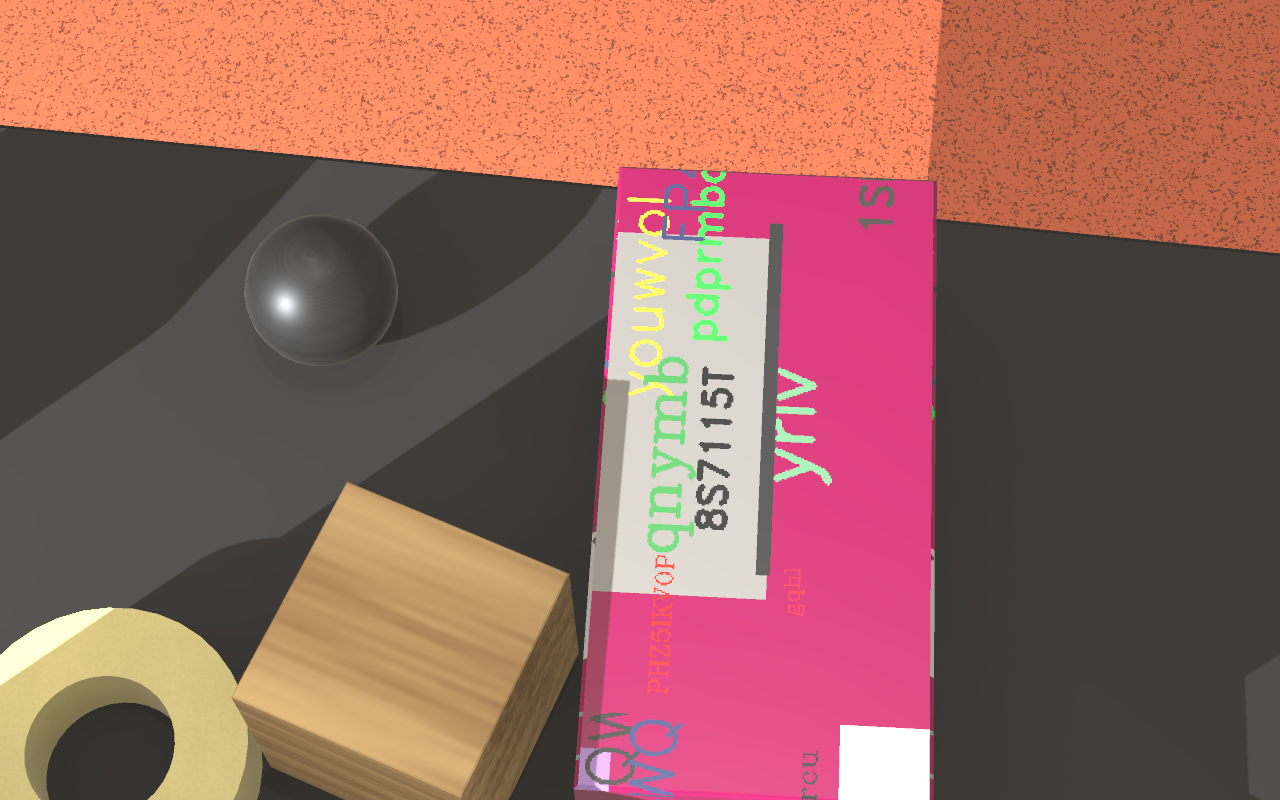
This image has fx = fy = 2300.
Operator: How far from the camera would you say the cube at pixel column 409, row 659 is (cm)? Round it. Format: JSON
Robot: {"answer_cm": 46}
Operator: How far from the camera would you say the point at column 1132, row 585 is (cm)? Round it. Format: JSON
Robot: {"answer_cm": 52}
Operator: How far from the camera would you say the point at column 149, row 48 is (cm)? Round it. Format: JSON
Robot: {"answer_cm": 156}
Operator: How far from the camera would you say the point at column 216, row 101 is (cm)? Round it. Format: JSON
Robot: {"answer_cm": 154}
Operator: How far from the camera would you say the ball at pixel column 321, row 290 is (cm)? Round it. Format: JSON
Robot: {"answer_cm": 52}
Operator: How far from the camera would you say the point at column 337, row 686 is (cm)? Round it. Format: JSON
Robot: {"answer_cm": 46}
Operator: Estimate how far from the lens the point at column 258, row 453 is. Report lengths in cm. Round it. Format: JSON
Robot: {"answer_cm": 54}
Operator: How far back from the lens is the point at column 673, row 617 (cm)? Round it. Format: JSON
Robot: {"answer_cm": 44}
